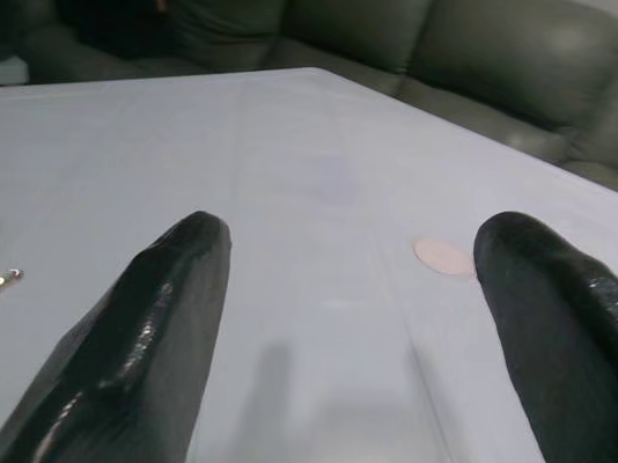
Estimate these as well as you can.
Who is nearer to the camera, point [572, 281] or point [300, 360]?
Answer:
Point [572, 281]
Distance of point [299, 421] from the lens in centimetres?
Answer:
Around 19.7 cm
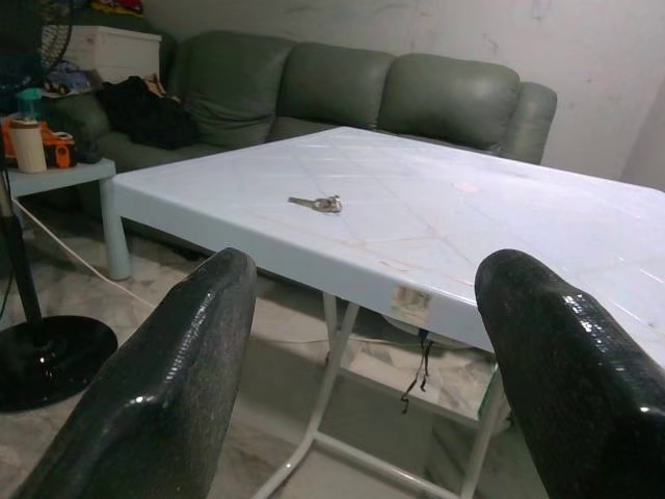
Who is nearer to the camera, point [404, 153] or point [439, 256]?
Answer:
Point [439, 256]
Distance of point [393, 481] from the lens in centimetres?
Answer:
Around 95.8 cm
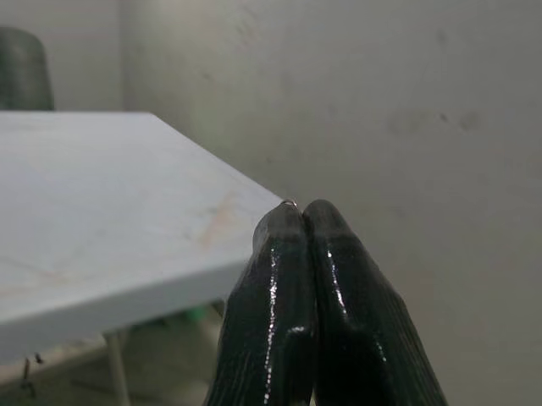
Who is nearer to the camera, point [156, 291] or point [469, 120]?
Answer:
Point [156, 291]
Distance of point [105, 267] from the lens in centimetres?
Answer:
Around 30.1 cm
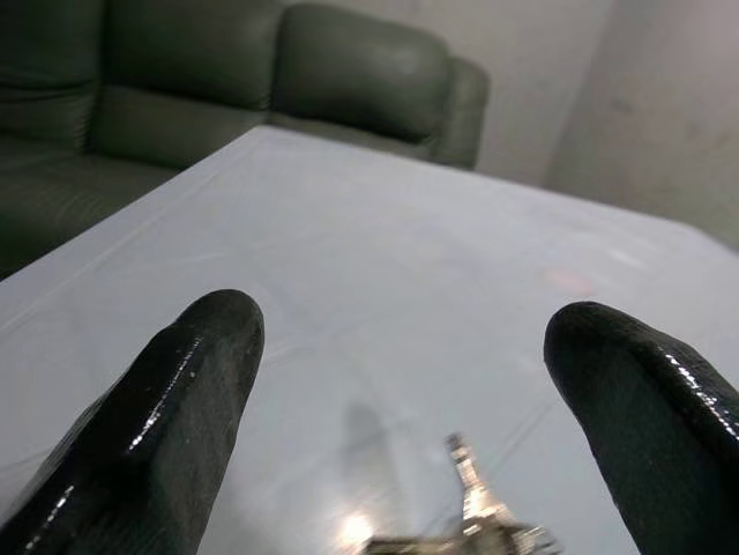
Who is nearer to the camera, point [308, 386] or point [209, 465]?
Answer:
Point [209, 465]
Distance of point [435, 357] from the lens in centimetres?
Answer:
Around 27.0 cm
